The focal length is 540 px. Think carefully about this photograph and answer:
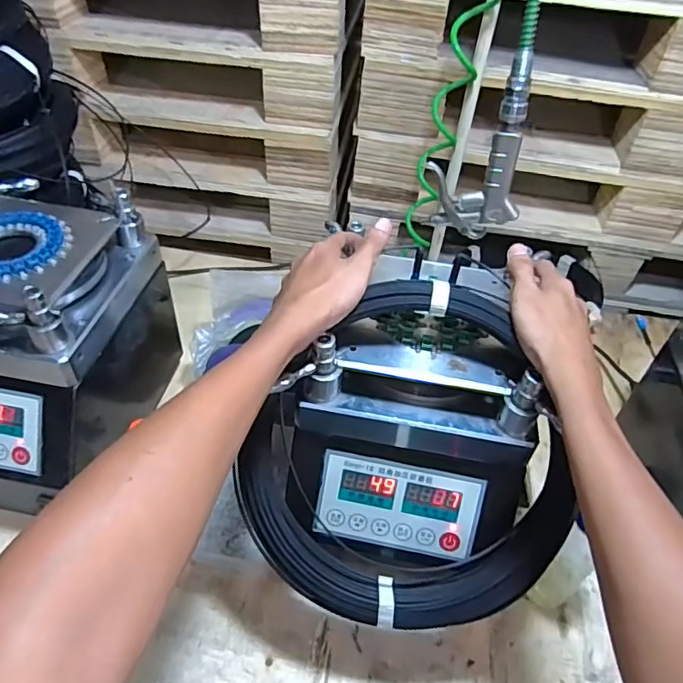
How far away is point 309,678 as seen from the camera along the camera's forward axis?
0.544 m

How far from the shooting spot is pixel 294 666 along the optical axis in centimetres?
55.1

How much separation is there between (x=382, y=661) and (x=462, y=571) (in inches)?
5.95

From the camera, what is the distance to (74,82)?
935 millimetres

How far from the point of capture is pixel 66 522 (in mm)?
240

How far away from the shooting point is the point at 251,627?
0.573 m

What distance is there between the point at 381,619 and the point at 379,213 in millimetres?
735

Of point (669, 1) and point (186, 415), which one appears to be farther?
point (669, 1)

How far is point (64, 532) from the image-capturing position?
236 mm

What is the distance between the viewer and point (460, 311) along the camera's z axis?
45.9 cm

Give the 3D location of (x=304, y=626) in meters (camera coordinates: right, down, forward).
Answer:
(-0.040, 0.304, 0.577)

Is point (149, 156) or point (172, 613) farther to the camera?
point (149, 156)

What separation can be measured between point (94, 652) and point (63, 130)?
2.797 ft

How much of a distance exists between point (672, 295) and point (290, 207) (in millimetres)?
777

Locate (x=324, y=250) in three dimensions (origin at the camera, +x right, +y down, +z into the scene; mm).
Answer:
(-15, -80, 480)

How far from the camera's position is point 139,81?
1063 millimetres

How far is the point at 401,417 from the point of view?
18.91 inches

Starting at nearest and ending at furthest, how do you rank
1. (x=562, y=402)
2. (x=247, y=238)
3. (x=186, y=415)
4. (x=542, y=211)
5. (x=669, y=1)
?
(x=186, y=415) < (x=562, y=402) < (x=669, y=1) < (x=542, y=211) < (x=247, y=238)

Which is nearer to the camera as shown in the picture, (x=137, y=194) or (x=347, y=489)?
(x=347, y=489)

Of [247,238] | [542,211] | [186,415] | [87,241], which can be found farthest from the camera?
[247,238]

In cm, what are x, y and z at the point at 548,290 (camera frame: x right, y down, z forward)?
(17.3, -4.3, 45.3)

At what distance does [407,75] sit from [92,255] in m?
0.586

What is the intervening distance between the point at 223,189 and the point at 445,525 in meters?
0.811
